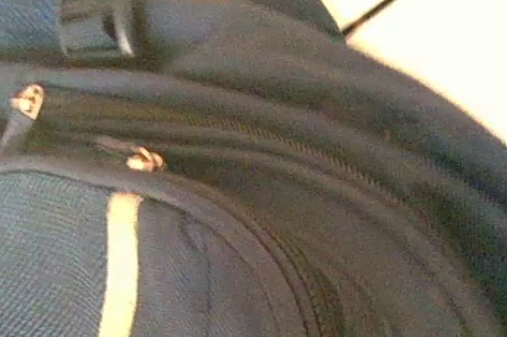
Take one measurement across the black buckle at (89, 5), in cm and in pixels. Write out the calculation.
Real size ≈ 2.7 cm
Edge pixels: (62, 5), (139, 5)
Apparent size = 139 - 62 = 77 px
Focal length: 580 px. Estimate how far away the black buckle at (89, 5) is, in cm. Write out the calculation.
Distance from the camera = focal length · real size / apparent size = 580 · 2.7 / 77 = 20.3 cm
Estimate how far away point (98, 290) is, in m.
0.148
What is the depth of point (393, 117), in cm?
15.8
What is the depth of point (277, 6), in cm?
18.8
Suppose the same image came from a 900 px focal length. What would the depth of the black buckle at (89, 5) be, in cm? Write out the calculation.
Distance from the camera = focal length · real size / apparent size = 900 · 2.7 / 77 = 31.6 cm
